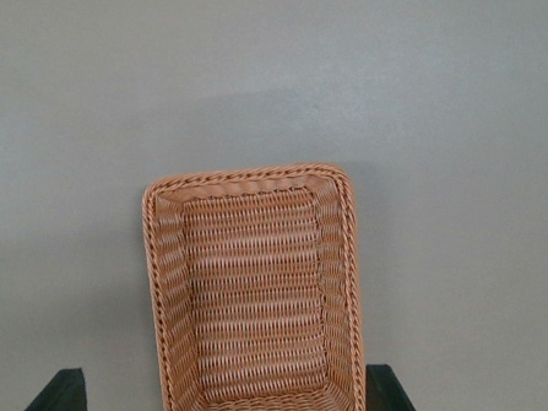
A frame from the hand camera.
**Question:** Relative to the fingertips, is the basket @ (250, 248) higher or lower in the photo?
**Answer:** higher

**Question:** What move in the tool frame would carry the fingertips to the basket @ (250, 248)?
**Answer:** right: 0.5 centimeters, then down: 5.1 centimeters, then forward: 44.2 centimeters

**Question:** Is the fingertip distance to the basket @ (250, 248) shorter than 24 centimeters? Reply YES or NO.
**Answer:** NO

